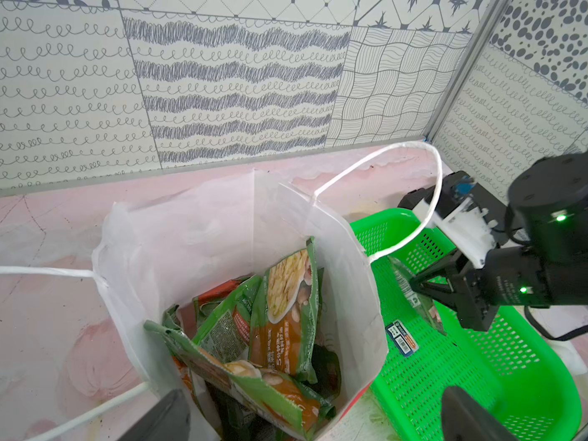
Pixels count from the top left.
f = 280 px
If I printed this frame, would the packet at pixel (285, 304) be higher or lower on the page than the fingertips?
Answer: higher
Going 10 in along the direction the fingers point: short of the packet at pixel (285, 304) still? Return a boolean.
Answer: false
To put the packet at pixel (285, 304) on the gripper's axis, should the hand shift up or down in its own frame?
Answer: down
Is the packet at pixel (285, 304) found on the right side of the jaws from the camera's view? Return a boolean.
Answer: false
